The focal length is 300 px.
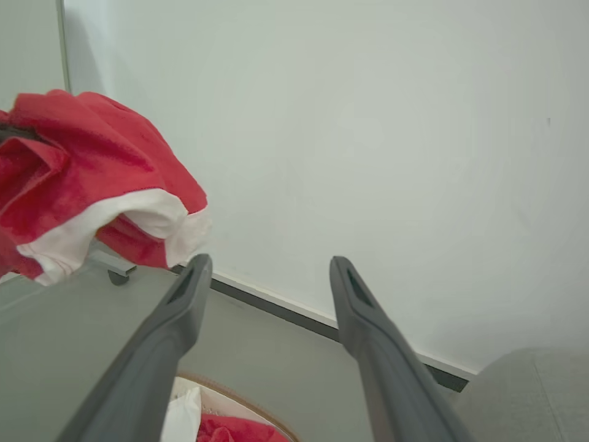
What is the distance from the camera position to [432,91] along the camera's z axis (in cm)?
55.9

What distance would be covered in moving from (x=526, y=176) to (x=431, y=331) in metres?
0.372

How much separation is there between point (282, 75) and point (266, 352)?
2.116 ft

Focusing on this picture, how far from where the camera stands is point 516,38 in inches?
19.31

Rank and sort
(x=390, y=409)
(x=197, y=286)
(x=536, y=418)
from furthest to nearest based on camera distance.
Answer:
(x=536, y=418) > (x=197, y=286) > (x=390, y=409)

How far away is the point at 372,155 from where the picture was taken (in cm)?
63.1

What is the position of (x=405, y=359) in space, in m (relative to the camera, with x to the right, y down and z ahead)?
(0.026, 0.032, 0.068)

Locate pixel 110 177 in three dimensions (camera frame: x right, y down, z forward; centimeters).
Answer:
(-11.2, -2.7, 17.6)

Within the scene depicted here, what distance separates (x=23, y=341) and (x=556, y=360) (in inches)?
40.26

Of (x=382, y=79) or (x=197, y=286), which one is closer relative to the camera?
(x=197, y=286)

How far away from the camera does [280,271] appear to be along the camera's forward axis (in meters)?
0.812

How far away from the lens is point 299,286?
0.801 m

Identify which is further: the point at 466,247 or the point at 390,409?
the point at 466,247

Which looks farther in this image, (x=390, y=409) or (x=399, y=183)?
(x=399, y=183)

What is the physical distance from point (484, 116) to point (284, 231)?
1.531ft

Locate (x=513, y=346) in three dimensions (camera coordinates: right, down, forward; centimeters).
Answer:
(45.6, 26.1, 61.9)

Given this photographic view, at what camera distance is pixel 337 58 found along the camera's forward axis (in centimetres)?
60.5

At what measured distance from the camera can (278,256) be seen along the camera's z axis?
800mm

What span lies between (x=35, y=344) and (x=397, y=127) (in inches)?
37.09

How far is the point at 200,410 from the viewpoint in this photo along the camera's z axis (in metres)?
0.459

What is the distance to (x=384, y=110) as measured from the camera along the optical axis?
1.966 feet

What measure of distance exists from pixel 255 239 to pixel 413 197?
0.405m

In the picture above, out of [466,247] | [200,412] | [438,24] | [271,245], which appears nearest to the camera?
[200,412]
